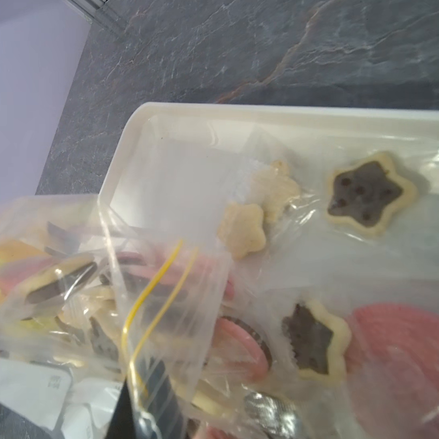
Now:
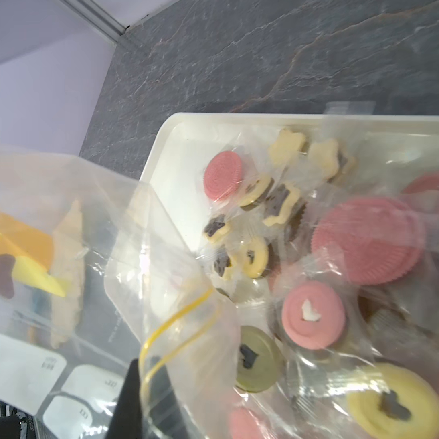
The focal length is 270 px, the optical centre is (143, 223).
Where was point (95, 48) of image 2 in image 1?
[68, 25]
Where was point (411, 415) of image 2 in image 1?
out of view
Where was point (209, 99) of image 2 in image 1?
[190, 84]
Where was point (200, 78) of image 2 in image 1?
[180, 56]
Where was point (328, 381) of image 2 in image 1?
out of view
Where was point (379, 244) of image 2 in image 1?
out of view
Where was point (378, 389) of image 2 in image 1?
out of view
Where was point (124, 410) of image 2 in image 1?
on the gripper
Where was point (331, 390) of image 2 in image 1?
out of view
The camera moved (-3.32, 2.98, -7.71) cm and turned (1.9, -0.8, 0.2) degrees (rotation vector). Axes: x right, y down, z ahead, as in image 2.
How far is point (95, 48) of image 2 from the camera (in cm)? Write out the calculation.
Match in image 1: (68, 25)
Lens distortion: small, but non-square pixels can throw off triangulation
Depth ≈ 65.0 cm
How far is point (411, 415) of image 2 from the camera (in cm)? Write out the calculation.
Match in image 1: out of view, so can't triangulate
Depth ≈ 10.8 cm
